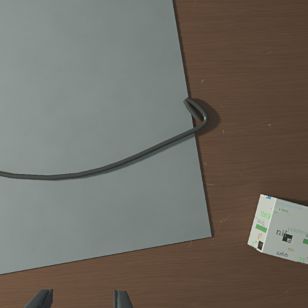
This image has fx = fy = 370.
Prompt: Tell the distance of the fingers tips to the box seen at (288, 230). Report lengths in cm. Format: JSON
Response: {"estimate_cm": 32.4}

